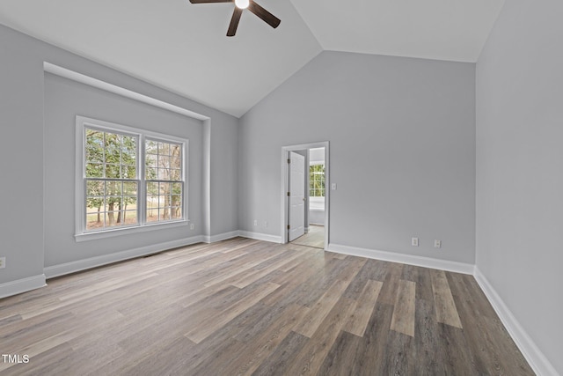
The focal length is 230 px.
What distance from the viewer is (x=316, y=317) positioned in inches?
85.4

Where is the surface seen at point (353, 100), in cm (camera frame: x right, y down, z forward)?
(128, -156, 412)

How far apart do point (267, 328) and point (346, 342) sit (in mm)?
653

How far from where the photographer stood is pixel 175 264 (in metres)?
3.58

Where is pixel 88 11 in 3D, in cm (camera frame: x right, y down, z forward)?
(-216, -198, 258)

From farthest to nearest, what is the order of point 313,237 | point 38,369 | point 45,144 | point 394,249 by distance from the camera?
1. point 313,237
2. point 394,249
3. point 45,144
4. point 38,369

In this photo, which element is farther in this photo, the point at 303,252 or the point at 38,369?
the point at 303,252

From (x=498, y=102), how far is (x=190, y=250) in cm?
488

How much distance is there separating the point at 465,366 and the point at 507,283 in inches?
40.8

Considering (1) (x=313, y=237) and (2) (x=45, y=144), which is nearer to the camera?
(2) (x=45, y=144)

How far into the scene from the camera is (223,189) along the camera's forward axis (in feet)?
17.5

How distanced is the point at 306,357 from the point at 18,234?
3368mm

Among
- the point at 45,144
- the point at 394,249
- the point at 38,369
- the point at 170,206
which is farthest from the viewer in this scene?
the point at 170,206

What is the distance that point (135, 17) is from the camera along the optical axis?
2.79 meters

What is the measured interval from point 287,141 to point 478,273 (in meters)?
3.76

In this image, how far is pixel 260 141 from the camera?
529 cm

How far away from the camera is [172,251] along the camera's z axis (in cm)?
430

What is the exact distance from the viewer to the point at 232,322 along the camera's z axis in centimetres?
207

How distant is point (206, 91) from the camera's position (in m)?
4.38

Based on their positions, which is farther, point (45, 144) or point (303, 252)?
point (303, 252)

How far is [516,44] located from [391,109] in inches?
73.7

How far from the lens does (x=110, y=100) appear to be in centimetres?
358

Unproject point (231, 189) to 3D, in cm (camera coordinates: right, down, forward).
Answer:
(-120, 4, 556)
